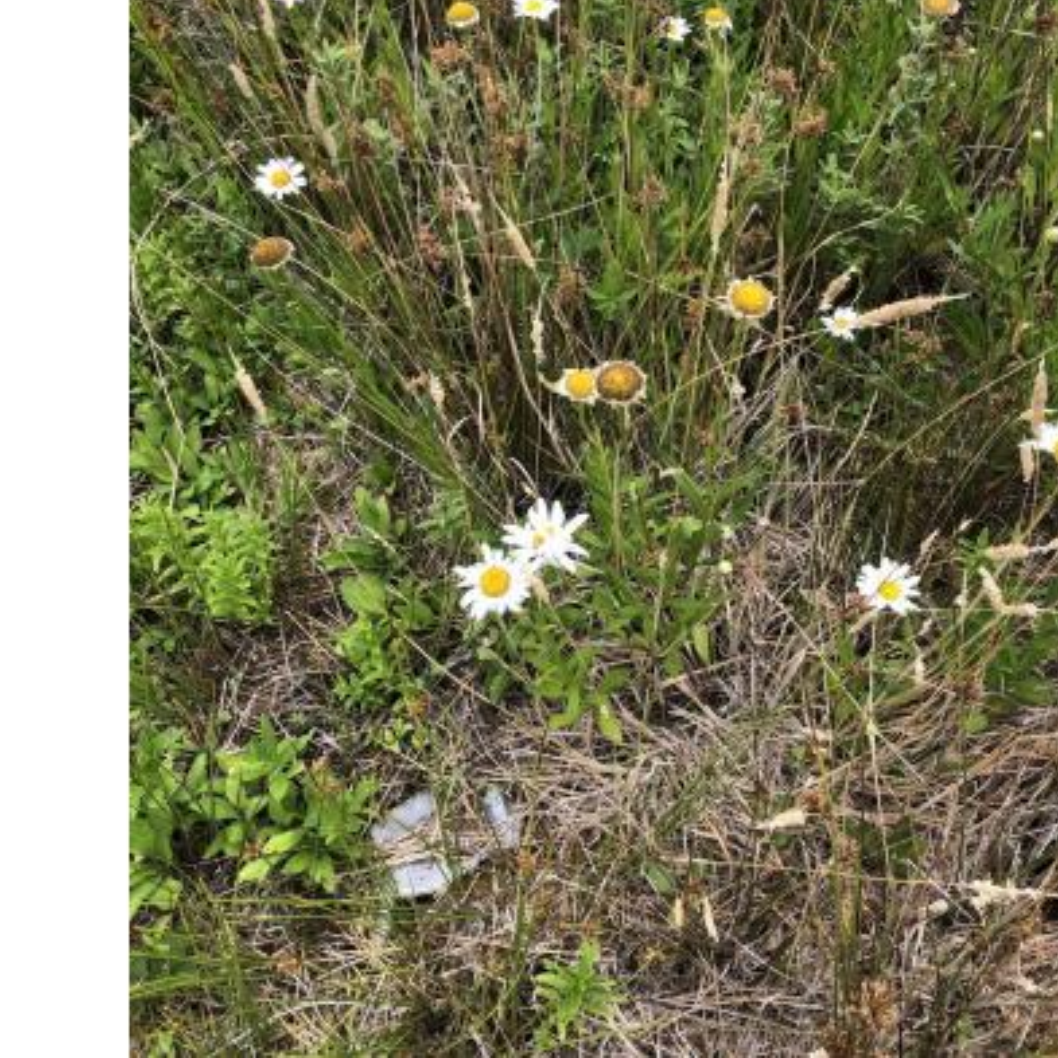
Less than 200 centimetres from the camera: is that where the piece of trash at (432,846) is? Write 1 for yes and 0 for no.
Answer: 1
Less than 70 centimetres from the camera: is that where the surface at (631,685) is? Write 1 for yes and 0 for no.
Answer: 0
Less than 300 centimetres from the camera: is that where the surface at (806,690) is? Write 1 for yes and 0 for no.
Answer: 1
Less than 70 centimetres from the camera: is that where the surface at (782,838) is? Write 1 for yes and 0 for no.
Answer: 0
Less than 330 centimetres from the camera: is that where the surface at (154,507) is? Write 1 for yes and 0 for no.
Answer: 1
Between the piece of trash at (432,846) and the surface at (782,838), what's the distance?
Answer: roughly 252 millimetres
